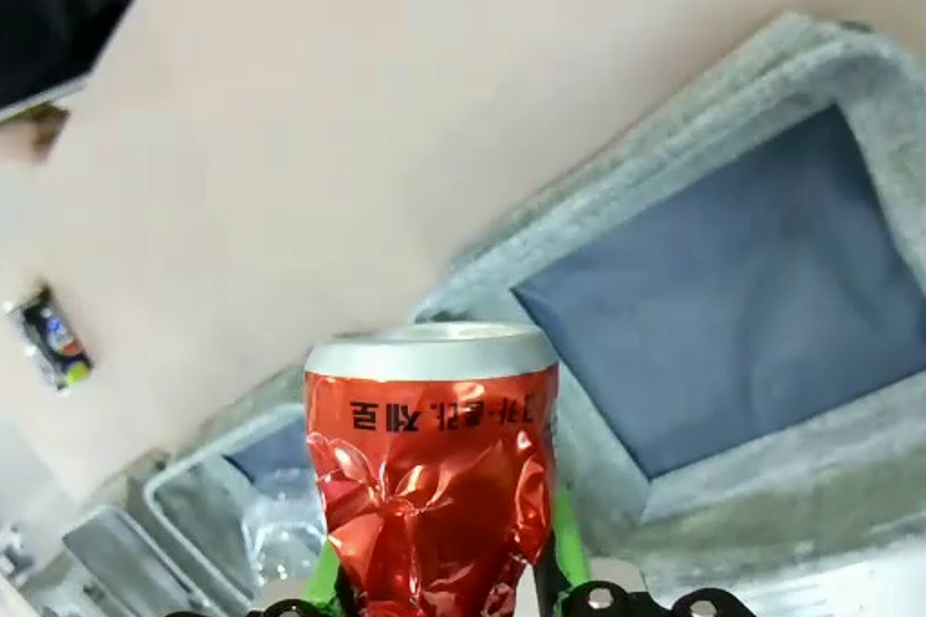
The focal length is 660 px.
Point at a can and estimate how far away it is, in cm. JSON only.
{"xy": [430, 446], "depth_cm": 11.2}
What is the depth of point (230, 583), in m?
0.59
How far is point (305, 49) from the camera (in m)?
0.35
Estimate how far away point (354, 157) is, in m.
0.38
